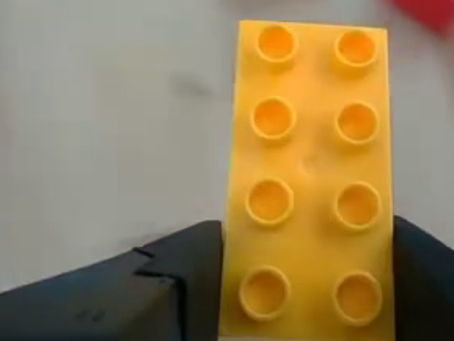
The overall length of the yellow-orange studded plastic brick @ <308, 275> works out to 6 centimetres.
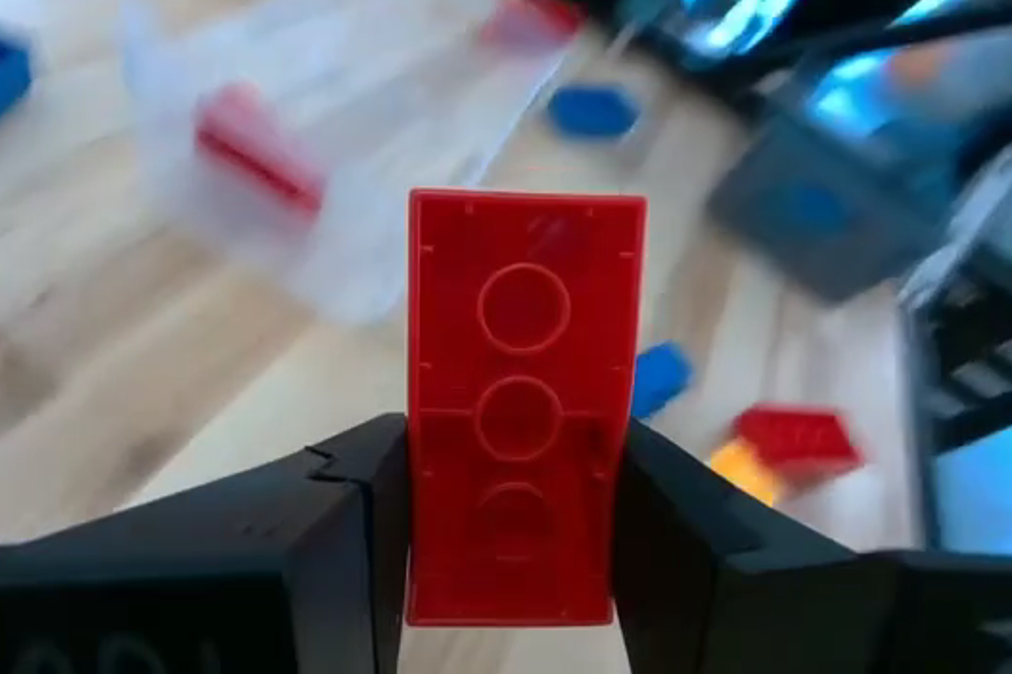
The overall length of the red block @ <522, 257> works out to 7 centimetres.
